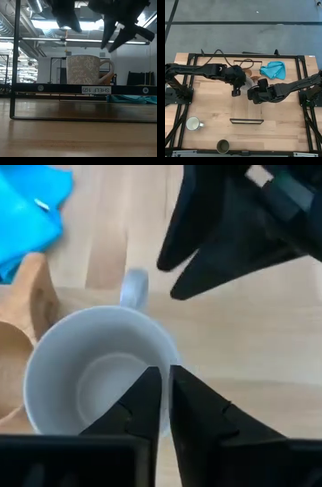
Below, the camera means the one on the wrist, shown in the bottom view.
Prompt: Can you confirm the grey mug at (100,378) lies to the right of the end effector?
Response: no

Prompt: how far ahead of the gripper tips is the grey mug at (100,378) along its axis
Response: Still 148 mm.

